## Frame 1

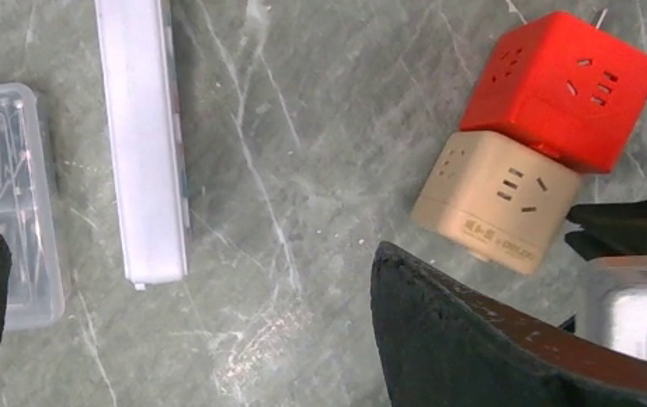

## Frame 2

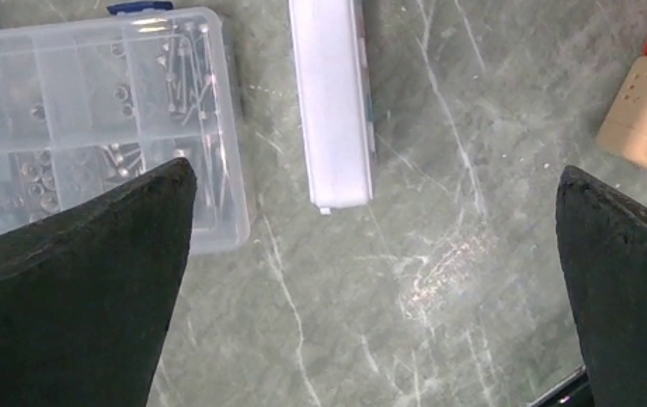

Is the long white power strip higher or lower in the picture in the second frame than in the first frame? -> higher
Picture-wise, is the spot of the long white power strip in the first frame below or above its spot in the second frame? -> below
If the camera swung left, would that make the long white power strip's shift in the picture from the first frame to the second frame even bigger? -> yes
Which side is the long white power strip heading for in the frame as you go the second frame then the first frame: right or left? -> left
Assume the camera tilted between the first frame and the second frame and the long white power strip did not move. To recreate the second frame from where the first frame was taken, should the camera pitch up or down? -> down
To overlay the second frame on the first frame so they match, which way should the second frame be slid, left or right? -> left
